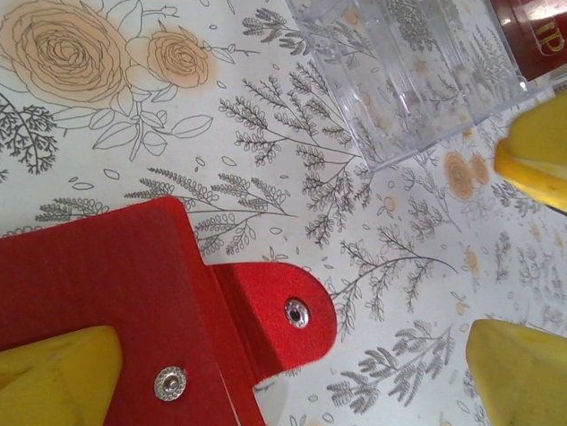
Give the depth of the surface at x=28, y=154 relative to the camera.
around 11.0 centimeters
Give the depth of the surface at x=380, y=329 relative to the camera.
around 18.3 centimeters
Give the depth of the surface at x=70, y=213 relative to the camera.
around 11.3 centimeters
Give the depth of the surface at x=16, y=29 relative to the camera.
around 11.6 centimeters
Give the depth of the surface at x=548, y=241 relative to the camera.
around 35.1 centimeters
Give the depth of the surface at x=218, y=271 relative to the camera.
around 12.6 centimeters
